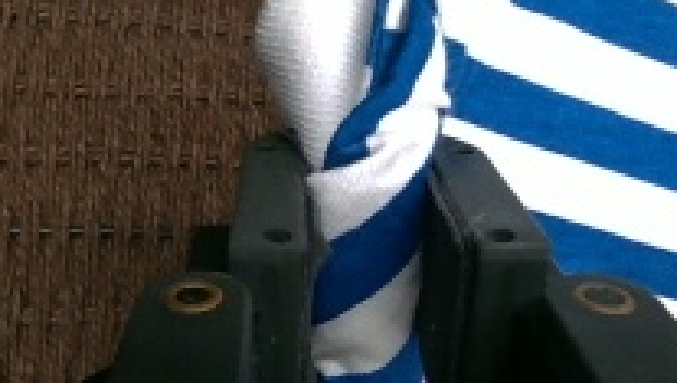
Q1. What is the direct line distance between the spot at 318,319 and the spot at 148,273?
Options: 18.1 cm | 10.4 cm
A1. 18.1 cm

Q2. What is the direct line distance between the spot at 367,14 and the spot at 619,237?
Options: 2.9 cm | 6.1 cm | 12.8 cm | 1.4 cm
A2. 6.1 cm

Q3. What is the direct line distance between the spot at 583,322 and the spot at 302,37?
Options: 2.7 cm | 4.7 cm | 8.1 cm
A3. 4.7 cm

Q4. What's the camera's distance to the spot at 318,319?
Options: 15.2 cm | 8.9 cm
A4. 8.9 cm

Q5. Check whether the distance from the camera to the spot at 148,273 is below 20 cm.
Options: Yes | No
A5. No

